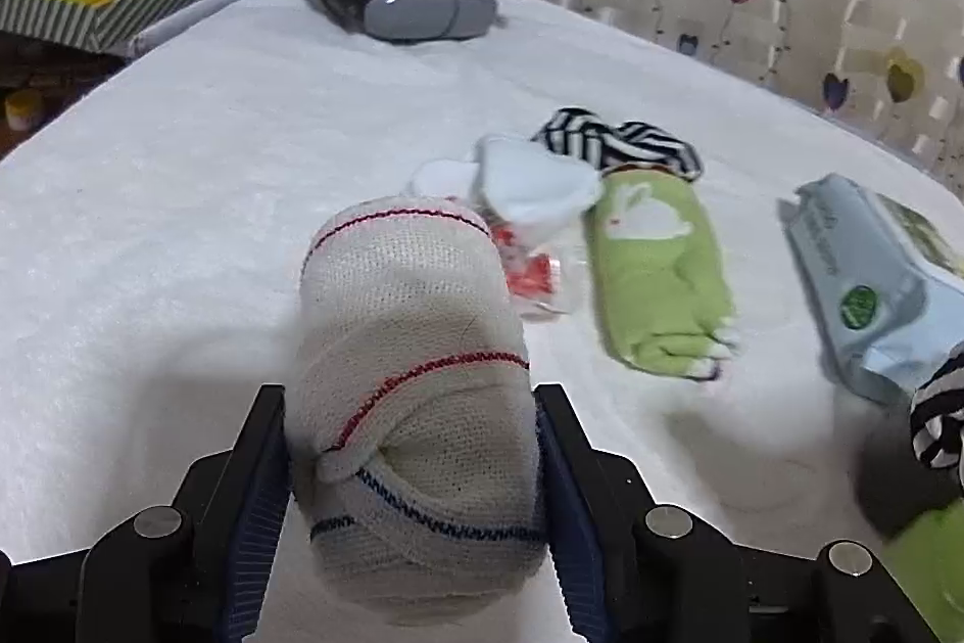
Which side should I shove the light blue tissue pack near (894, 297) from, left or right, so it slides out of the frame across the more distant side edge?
right
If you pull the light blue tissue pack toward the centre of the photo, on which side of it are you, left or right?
left
